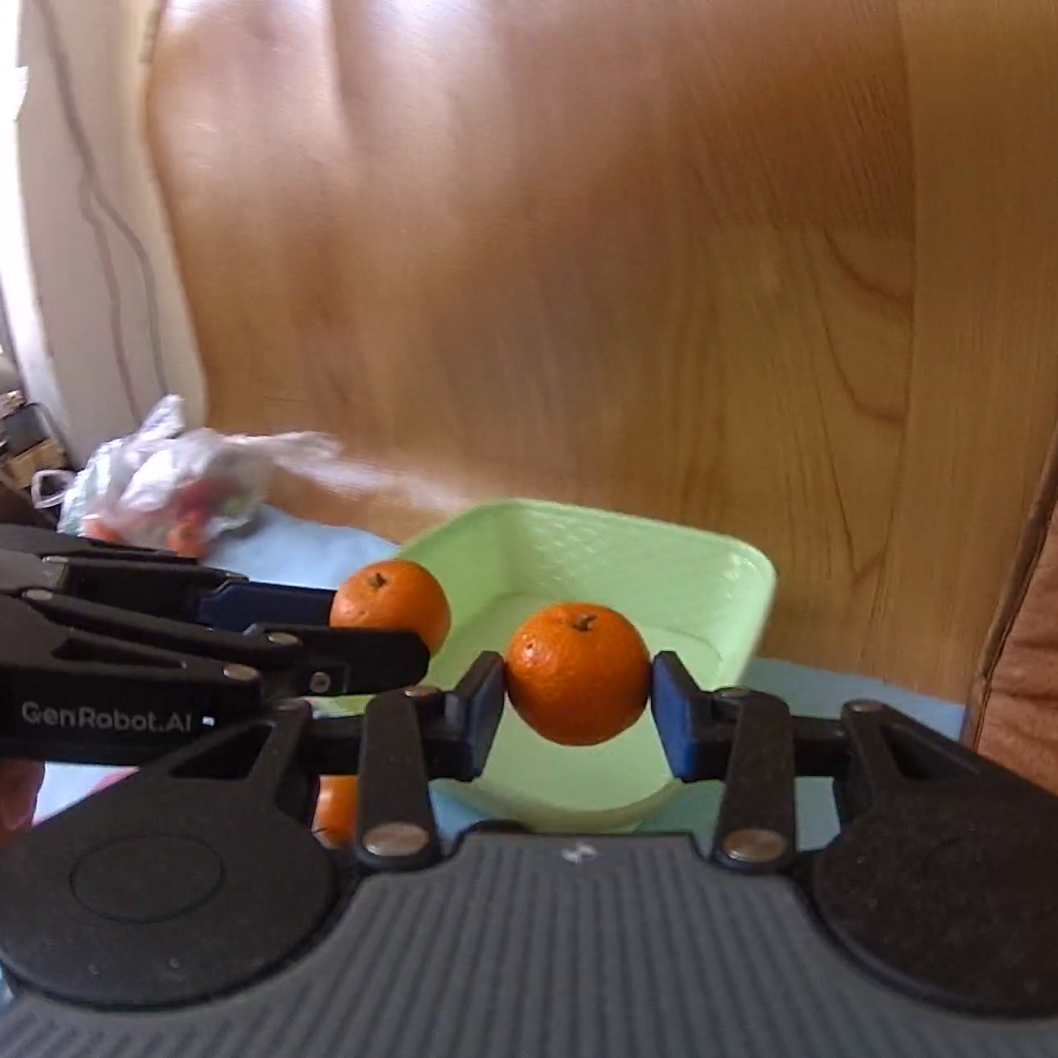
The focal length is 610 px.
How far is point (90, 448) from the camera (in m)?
0.57
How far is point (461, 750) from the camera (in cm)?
9.1
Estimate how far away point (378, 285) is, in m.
0.35
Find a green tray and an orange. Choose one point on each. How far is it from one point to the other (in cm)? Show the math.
Green tray: at (695, 589), depth ≈ 28.1 cm
Orange: at (578, 666), depth ≈ 12.1 cm
Offset across the image ≈ 5.7 cm
Depth offset = 28.1 − 12.1 = 16.0 cm
Distance = √(offset across the image² + depth offset²) = √(5.7² + 16.0²) = 17.0 cm
